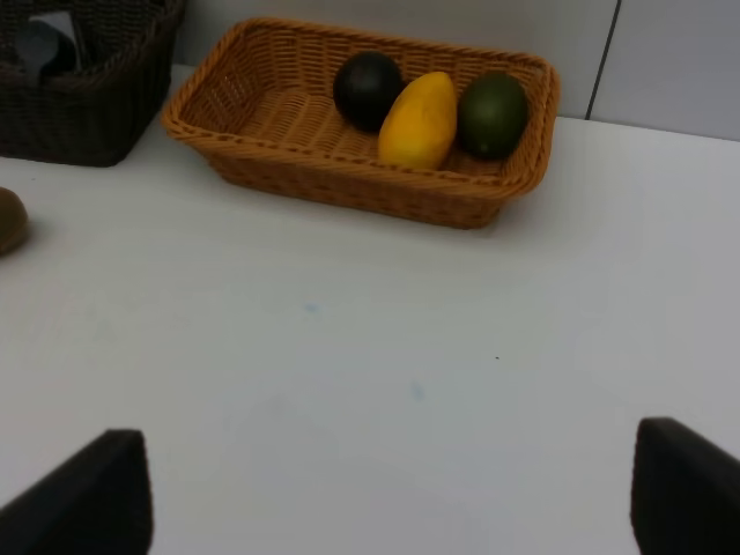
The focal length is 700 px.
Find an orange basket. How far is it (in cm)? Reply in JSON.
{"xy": [256, 110], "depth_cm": 66.3}
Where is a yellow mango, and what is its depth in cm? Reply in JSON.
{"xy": [417, 132], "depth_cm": 55.5}
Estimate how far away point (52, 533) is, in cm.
9.7
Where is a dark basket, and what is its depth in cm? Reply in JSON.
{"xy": [86, 118], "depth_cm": 56.8}
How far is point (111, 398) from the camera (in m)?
0.458
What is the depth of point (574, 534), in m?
0.402
